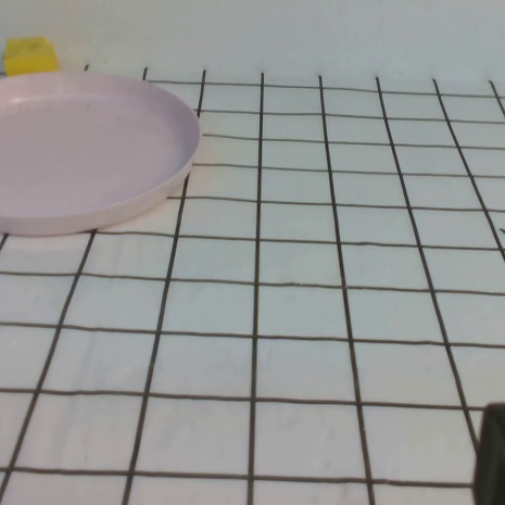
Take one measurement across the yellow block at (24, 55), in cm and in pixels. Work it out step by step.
Physical span: about 3.9 cm
Endpoints: (4, 58), (54, 52)
Apparent span = sqrt((54 - 4)^2 + (58 - 52)^2) = 50 px
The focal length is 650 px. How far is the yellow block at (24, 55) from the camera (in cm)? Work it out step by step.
Distance from the camera = focal length * physical span / apparent span = 650 * 3.9 / 50 = 50.7 cm
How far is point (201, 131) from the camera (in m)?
0.484
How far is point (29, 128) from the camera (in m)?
0.490
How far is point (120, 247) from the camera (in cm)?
41.3
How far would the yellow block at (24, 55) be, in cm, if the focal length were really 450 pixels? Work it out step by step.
Distance from the camera = focal length * physical span / apparent span = 450 * 3.9 / 50 = 35.1 cm
